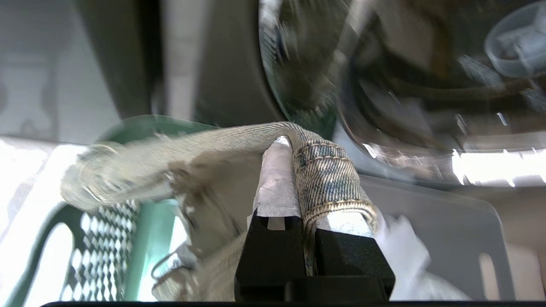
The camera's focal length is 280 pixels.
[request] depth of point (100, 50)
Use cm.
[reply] 31.9 cm
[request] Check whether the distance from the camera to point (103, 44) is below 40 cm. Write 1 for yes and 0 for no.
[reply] 1
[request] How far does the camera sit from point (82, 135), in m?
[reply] 0.539 m
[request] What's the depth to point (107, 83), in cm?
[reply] 37.7 cm
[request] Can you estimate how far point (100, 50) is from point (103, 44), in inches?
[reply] 0.5 in
